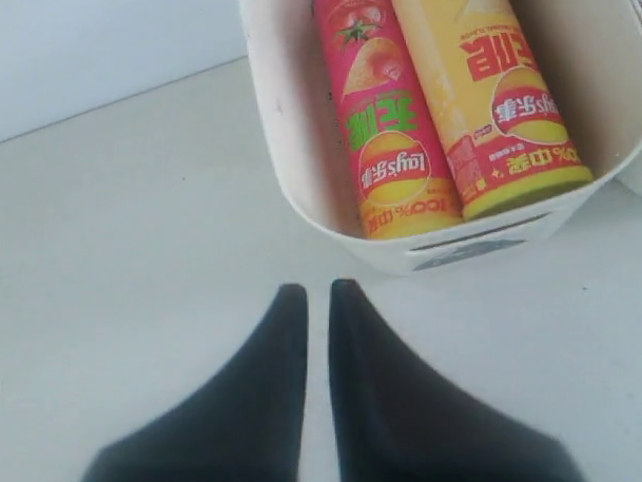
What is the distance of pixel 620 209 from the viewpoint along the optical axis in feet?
1.198

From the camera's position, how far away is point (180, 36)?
435 millimetres

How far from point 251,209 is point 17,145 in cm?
28.3

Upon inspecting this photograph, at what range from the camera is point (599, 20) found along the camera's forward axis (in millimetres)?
257

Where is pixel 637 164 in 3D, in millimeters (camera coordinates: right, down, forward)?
(188, -46, 313)

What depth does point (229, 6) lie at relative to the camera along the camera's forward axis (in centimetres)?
41.5

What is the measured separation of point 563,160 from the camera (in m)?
0.272

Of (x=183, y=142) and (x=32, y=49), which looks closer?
(x=32, y=49)

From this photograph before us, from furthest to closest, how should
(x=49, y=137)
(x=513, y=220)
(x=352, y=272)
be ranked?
(x=49, y=137), (x=352, y=272), (x=513, y=220)

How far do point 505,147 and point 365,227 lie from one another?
0.106m

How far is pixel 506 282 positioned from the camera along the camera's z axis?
37.2 centimetres

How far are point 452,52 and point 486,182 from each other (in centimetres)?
9.1

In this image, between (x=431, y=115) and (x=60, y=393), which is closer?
(x=431, y=115)

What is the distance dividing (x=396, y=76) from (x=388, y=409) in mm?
314

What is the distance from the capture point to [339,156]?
1.377 ft

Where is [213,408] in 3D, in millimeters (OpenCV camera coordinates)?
(-15, 23, 72)

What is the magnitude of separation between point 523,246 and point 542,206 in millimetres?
139

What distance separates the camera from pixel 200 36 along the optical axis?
44.0 cm

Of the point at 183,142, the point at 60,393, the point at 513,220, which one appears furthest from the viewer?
the point at 183,142

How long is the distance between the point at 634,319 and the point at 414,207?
0.529 ft

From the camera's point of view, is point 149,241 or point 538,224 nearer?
point 538,224

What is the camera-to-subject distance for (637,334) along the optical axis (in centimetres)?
34.2

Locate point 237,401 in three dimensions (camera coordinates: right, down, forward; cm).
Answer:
(-1.2, 2.2, 7.4)
